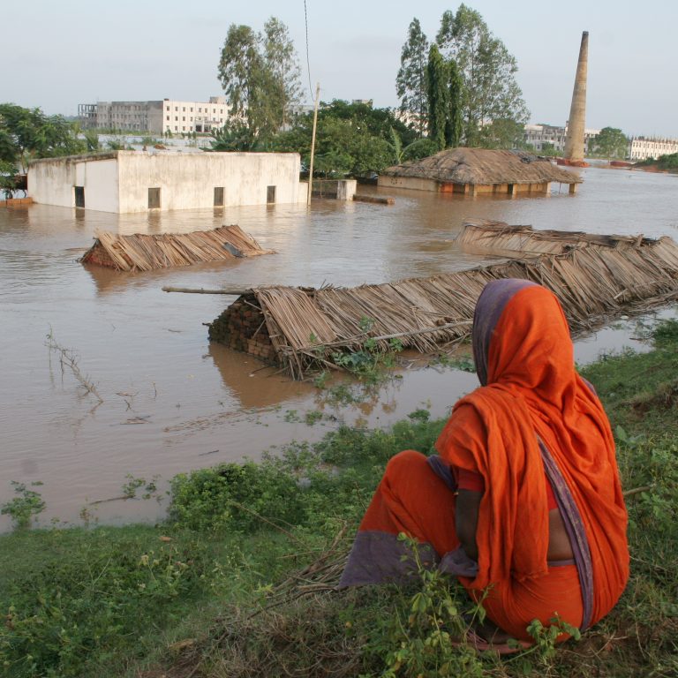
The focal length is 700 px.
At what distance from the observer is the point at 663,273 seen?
551 inches

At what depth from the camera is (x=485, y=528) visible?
2.16m

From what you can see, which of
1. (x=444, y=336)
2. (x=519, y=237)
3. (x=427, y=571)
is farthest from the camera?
(x=519, y=237)

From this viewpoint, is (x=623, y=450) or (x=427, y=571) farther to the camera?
(x=623, y=450)

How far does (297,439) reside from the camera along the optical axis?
696cm

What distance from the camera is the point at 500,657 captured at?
2328 millimetres

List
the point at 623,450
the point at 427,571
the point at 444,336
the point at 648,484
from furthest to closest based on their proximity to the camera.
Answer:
the point at 444,336 → the point at 623,450 → the point at 648,484 → the point at 427,571

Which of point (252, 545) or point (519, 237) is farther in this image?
point (519, 237)

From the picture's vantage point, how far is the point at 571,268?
1234 centimetres

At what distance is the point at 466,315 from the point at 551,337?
818 centimetres

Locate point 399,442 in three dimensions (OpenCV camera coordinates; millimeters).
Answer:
(538, 922, 6262)

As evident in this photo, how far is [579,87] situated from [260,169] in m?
43.4

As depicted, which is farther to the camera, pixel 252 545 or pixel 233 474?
pixel 233 474

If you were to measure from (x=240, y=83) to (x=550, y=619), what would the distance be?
130 ft

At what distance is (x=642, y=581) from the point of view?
2.67 metres

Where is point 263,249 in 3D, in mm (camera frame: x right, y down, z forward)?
(-1906, -2262, 17781)

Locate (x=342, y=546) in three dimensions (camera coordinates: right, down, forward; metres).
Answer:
(0.02, 0.98, 3.34)

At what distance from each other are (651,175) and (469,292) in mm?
61972

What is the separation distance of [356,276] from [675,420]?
36.4 feet

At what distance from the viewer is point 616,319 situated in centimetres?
1197

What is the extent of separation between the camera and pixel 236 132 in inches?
1350

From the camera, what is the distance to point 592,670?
91.3 inches

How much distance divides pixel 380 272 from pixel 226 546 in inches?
479
